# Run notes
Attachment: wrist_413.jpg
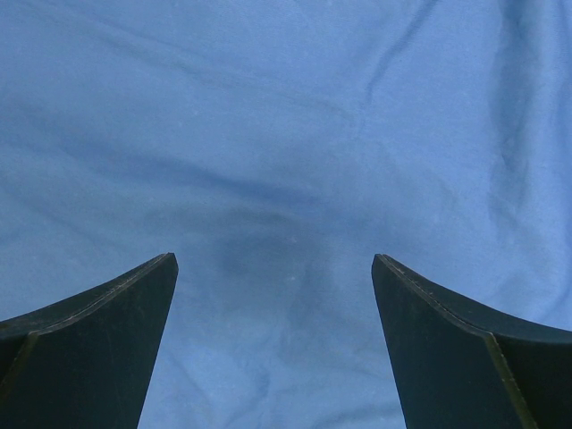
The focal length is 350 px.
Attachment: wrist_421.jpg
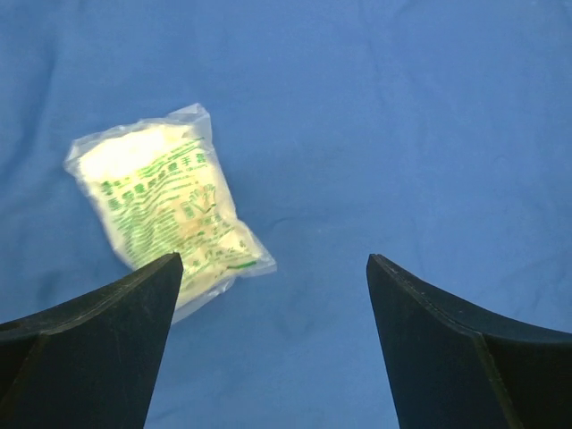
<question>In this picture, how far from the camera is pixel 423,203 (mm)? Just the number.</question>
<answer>293</answer>
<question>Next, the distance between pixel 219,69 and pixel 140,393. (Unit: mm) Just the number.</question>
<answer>208</answer>
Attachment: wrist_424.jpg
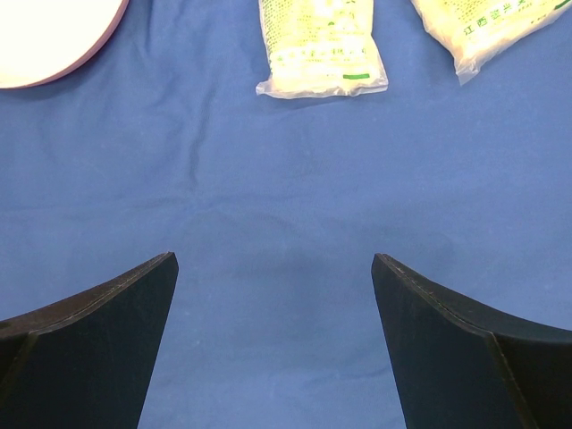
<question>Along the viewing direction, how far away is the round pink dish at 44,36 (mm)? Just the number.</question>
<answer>271</answer>
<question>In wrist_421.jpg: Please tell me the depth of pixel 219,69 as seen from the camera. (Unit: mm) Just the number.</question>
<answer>243</answer>
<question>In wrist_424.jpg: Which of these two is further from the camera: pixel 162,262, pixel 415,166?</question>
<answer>pixel 415,166</answer>
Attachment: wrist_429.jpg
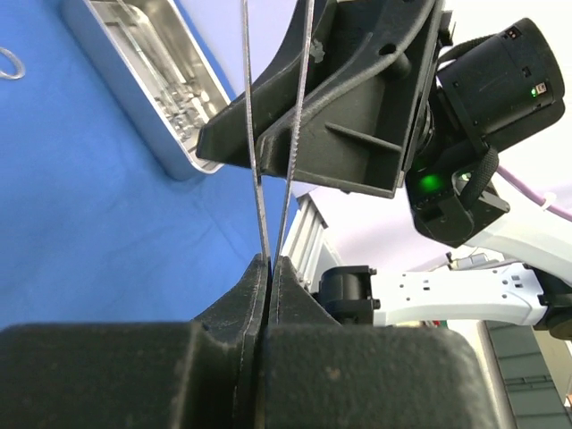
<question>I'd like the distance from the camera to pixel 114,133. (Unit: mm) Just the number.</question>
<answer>360</answer>
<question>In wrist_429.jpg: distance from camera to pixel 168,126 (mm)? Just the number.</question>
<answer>373</answer>
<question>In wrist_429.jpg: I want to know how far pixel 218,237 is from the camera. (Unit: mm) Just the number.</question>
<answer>453</answer>
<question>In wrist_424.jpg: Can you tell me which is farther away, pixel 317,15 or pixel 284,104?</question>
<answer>pixel 284,104</answer>
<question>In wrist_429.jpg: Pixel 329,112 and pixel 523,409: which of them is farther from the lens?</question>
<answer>pixel 523,409</answer>
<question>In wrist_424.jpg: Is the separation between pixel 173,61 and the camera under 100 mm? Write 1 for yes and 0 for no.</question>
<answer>0</answer>
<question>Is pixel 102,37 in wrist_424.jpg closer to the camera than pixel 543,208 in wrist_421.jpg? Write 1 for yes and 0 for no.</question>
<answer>1</answer>
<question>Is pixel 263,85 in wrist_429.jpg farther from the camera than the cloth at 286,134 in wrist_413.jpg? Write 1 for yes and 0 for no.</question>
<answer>0</answer>
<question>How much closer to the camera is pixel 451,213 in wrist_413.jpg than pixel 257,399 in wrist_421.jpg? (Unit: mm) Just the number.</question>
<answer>37</answer>
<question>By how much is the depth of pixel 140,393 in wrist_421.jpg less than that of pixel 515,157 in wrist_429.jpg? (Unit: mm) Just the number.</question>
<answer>492</answer>
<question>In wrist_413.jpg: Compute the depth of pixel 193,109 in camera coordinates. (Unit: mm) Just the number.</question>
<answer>210</answer>
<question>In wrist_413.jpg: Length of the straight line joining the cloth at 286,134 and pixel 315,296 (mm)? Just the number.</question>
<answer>103</answer>
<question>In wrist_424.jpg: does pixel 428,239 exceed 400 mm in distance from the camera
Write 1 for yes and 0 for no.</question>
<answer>0</answer>
